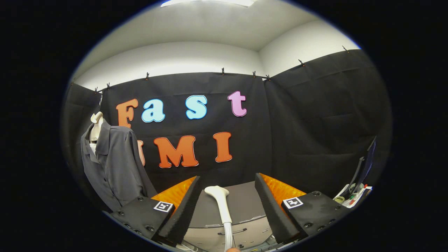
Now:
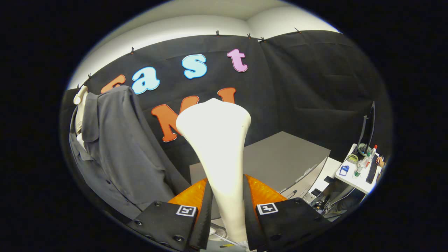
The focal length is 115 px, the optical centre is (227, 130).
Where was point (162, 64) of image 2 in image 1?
[169, 99]
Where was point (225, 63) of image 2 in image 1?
[225, 106]
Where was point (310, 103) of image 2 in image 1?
[304, 148]
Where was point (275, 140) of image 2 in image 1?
[246, 186]
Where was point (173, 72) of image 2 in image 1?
[176, 110]
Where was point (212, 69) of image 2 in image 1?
[212, 111]
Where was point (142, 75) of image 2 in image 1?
[152, 105]
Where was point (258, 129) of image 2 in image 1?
[248, 173]
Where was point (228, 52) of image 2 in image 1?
[229, 94]
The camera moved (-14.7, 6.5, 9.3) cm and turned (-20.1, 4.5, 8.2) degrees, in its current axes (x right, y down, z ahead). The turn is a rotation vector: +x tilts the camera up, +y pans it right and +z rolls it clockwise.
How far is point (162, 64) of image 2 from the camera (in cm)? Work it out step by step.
Match in image 1: (169, 99)
Lens distortion: too large to triangulate
Estimated depth ≈ 63.5 cm
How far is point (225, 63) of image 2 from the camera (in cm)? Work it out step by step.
Match in image 1: (225, 106)
Lens distortion: too large to triangulate
Estimated depth ≈ 86.5 cm
